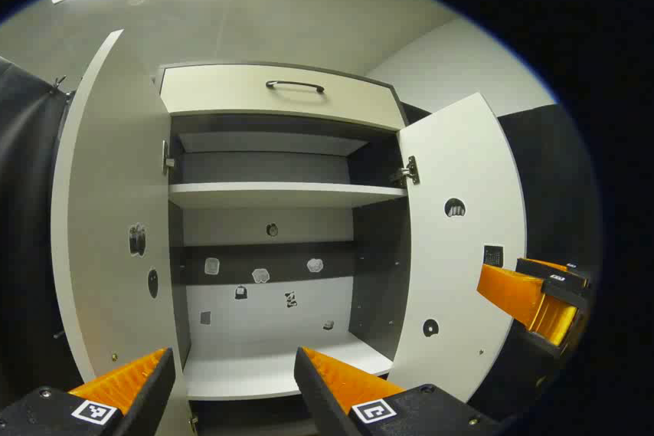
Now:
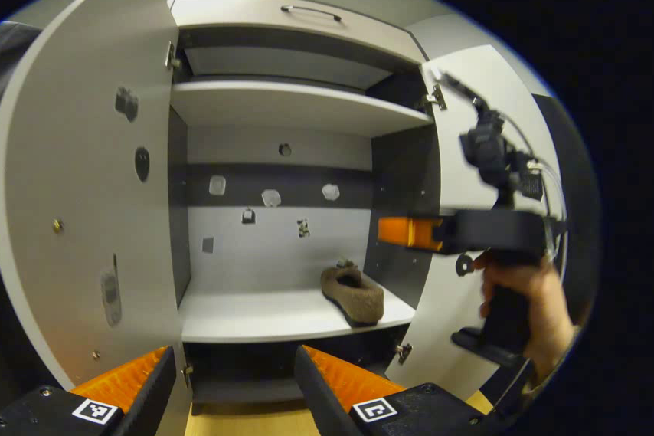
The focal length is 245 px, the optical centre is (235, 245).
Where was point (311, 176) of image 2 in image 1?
[296, 252]
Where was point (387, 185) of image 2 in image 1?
[367, 255]
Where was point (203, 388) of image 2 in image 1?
[206, 433]
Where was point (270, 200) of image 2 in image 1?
[260, 277]
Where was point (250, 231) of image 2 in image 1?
[243, 305]
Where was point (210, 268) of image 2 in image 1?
[207, 338]
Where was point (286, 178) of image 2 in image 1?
[274, 256]
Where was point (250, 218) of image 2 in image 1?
[243, 293]
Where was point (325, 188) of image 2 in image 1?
[310, 263]
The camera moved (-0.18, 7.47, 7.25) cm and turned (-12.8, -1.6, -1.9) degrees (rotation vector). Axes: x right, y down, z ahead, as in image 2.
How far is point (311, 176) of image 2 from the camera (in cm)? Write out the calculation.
Same point in image 1: (296, 252)
Lens distortion: too large to triangulate
Depth ≈ 58.3 cm
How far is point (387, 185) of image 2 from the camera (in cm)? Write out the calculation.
Same point in image 1: (367, 255)
Lens distortion: too large to triangulate
Depth ≈ 50.0 cm
